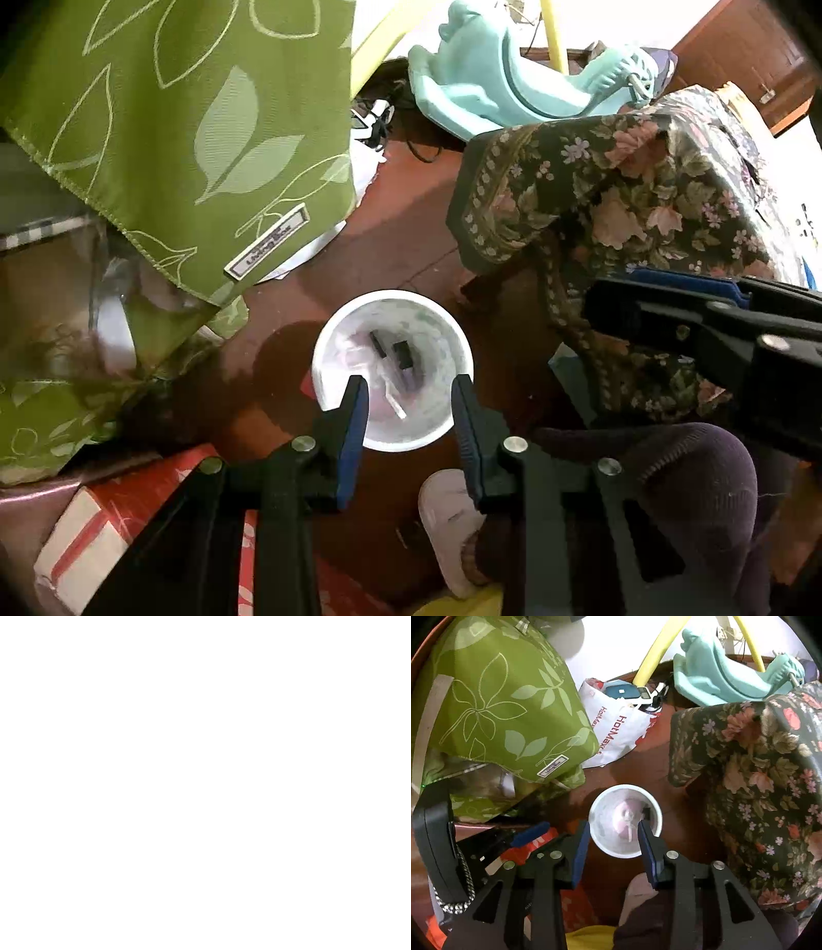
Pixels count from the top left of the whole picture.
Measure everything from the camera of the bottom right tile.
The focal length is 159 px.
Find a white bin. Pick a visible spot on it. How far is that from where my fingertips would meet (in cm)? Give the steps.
Where the fingertips would meet: at (612, 829), depth ~ 12.9 cm
White bin: at (625, 820), depth ~ 54.7 cm
Forward = object depth - fingertip depth = 54.7 - 12.9 = 41.8 cm
Right of the fingertips ~ 4.9 cm
Down from the fingertips ~ 8.5 cm
Straight-line distance = sqrt(forward**2 + right**2 + down**2) = sqrt(41.8**2 + 4.9**2 + 8.5**2) = 42.9 cm
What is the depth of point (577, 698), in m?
0.246
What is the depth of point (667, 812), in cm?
54.4
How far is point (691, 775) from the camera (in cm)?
26.3
